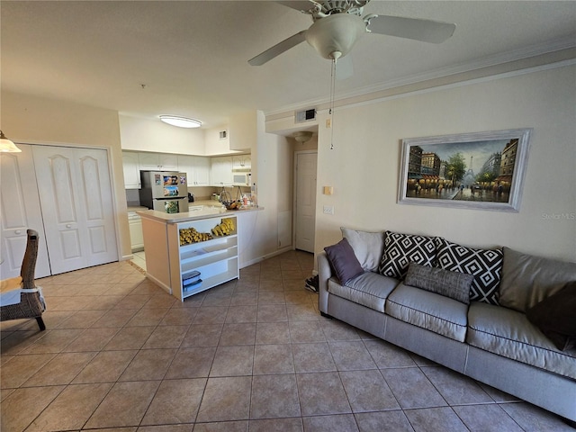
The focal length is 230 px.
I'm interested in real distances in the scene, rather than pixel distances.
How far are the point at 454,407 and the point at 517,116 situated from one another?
2.43 m

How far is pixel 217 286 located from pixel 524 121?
381cm

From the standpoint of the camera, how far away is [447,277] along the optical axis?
2.14m

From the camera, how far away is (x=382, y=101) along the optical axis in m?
2.76

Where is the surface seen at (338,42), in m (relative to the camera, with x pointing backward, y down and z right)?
(-1.23, -0.92, 0.27)

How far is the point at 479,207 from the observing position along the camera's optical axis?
2295 mm

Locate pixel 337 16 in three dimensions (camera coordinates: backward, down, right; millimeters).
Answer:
(-1167, -1004, 252)

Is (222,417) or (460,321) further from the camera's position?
(460,321)

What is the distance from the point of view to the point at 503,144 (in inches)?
84.4

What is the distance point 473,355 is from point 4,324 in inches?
171

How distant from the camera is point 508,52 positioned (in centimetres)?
202

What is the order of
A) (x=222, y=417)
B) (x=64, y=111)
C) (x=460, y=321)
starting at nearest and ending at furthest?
1. (x=222, y=417)
2. (x=460, y=321)
3. (x=64, y=111)

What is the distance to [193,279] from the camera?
9.91 feet

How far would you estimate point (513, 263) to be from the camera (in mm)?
2035

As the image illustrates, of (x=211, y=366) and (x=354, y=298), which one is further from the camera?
(x=354, y=298)

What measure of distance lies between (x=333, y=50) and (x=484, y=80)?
187 centimetres

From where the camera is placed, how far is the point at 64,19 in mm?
1667

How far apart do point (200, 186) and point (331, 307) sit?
4.86 metres

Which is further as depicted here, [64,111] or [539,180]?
[64,111]

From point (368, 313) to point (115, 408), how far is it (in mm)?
2070

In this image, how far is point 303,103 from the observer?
11.2 feet

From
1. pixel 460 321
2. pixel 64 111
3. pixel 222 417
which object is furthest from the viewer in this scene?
pixel 64 111

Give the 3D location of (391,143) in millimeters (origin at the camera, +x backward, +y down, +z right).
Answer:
(-2756, -862, 1226)
